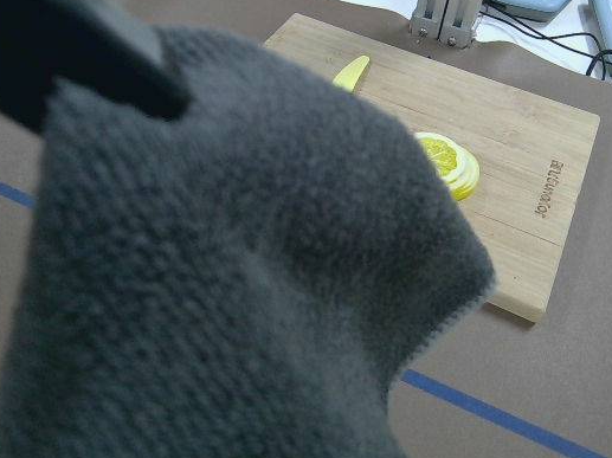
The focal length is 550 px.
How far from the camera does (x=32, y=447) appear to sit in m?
0.08

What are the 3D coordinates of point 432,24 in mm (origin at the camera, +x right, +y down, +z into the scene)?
(135, -218, 574)

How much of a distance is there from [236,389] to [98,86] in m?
0.05

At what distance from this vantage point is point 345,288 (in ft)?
0.34

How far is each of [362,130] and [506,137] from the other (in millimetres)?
422

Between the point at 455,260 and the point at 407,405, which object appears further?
the point at 407,405

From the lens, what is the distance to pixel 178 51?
82 mm

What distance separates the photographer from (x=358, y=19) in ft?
2.00

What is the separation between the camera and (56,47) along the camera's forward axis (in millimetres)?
69

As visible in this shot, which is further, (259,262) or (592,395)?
(592,395)

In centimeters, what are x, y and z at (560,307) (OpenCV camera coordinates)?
(18.4, 5.6, 39.0)

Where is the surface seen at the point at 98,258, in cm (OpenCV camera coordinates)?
(-2.6, 0.4, 7.1)

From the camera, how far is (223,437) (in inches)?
3.21

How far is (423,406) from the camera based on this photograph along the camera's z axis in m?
0.34

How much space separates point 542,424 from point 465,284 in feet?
0.86

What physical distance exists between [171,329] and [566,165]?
45.8 cm

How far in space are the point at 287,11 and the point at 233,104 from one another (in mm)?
582

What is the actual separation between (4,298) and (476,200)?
0.35m

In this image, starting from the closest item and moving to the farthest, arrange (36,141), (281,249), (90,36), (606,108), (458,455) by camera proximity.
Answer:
1. (90,36)
2. (281,249)
3. (458,455)
4. (36,141)
5. (606,108)

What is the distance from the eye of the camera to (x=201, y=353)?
0.08m

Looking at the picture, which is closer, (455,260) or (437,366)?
(455,260)

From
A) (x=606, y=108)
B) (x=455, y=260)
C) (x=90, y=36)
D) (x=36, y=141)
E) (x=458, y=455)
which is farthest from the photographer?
(x=606, y=108)

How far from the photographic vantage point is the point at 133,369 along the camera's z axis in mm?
75
